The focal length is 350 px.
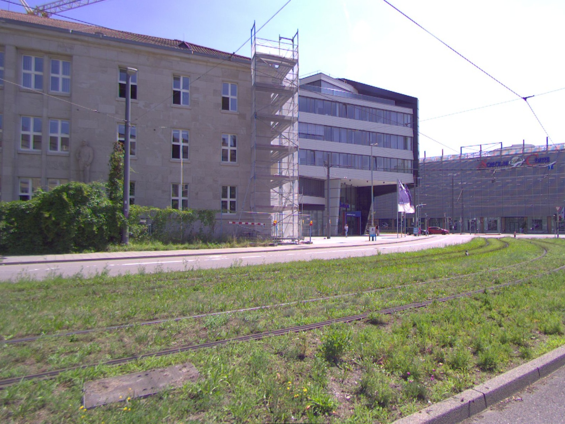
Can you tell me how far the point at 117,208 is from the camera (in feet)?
57.7

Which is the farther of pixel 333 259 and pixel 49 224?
pixel 49 224

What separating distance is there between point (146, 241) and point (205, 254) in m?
4.23

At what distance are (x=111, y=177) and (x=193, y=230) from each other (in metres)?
4.99

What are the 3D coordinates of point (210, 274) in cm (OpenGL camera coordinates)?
(-204, -168, -992)

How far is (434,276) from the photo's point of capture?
30.8 feet

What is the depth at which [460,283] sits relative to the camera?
7836 mm

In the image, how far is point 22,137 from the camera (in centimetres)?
2252

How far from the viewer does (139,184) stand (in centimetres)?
2246

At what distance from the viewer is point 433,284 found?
312 inches

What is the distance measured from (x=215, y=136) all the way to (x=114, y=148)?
686 cm

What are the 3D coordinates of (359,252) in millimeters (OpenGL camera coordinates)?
(3966, -2011, -17794)

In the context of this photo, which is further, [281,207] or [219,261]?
[281,207]

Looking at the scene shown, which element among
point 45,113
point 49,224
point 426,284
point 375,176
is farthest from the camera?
point 375,176

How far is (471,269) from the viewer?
10855mm

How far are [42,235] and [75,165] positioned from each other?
6.66 metres

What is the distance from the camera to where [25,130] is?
69.1 ft

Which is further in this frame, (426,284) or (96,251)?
(96,251)

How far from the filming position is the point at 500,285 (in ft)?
23.7

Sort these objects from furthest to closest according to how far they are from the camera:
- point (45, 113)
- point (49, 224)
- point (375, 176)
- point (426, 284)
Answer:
point (375, 176) > point (45, 113) > point (49, 224) > point (426, 284)

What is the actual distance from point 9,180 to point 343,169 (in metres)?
40.2

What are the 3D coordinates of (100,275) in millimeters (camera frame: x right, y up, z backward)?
(-4669, -1551, -9076)

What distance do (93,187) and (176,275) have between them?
10.7m
